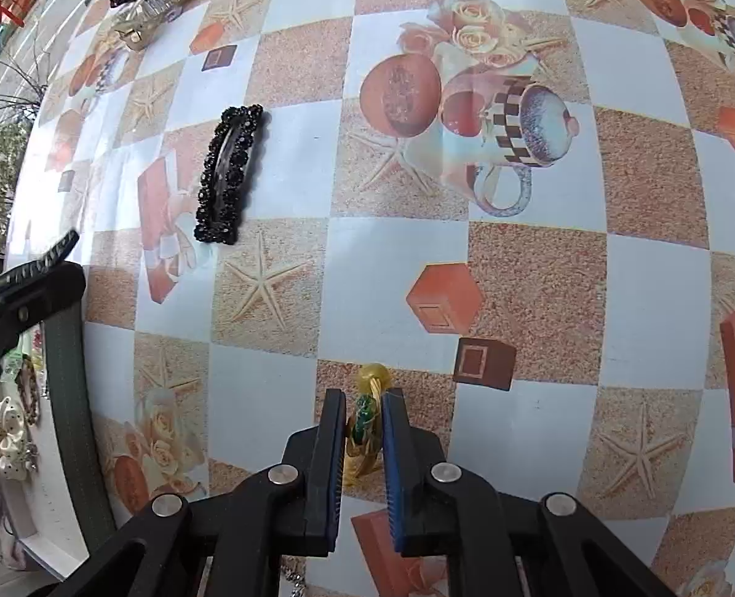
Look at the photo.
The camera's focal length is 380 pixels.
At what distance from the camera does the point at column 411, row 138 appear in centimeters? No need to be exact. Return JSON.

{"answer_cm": 17}

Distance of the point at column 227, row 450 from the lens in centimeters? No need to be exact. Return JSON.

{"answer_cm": 18}

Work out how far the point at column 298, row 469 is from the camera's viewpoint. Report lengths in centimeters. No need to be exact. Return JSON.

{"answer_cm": 7}

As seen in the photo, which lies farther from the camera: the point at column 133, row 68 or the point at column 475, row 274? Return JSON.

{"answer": "point at column 133, row 68"}

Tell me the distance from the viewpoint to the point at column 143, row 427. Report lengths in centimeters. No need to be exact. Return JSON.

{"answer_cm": 20}

